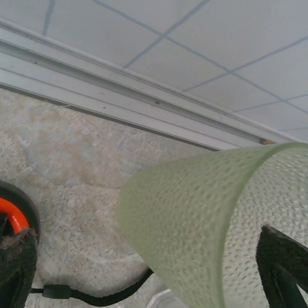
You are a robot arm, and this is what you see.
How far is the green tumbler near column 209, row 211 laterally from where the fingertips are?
2.0 centimetres right.
